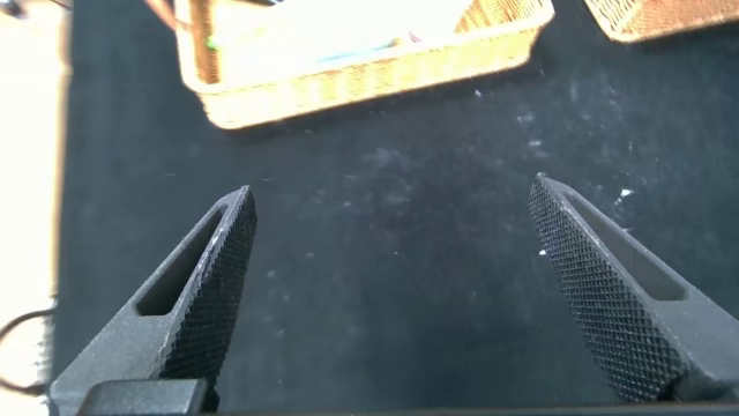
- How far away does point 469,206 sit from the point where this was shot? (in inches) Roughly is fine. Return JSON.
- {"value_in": 15}
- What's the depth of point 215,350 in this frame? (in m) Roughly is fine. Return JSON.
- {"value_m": 0.09}
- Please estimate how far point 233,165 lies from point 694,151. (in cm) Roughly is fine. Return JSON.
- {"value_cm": 51}
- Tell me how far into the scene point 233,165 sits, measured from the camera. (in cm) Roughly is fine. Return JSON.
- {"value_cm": 42}
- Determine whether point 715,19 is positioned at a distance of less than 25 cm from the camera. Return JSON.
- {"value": false}
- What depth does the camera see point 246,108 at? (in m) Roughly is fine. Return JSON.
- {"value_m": 0.41}
